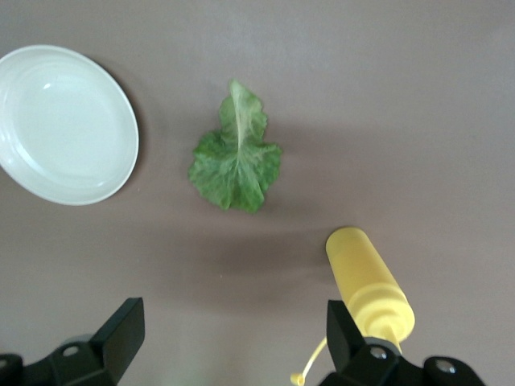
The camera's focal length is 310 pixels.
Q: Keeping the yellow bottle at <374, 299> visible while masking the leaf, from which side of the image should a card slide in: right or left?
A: left
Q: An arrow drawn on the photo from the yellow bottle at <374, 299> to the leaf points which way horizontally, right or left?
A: left
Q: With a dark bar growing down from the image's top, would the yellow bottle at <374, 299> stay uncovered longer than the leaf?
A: yes
